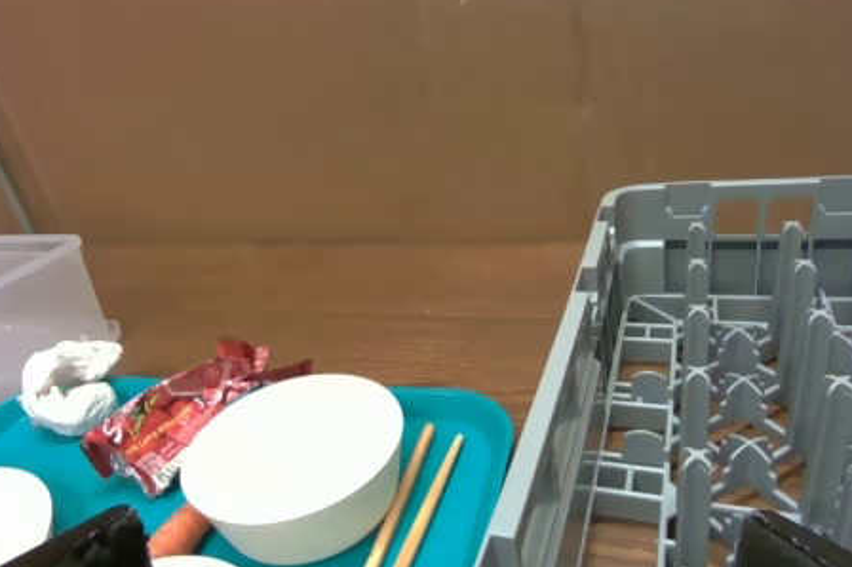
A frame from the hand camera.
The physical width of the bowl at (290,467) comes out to 112 mm.
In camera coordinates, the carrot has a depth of 323 mm.
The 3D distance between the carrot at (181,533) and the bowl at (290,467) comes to 66 mm.
